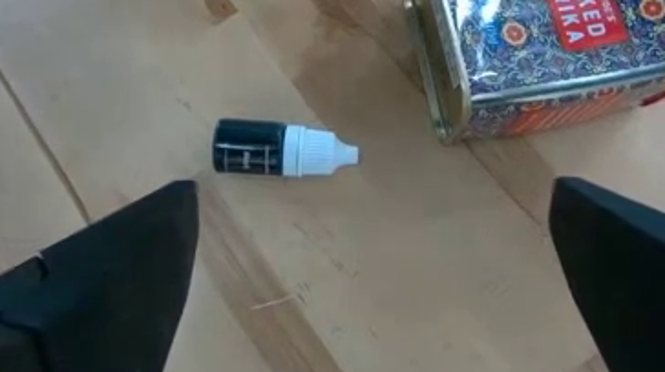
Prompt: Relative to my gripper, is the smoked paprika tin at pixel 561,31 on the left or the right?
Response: Pretty sure it's right.

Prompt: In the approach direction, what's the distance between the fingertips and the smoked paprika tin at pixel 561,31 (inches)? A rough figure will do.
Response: About 3 inches along the axis.

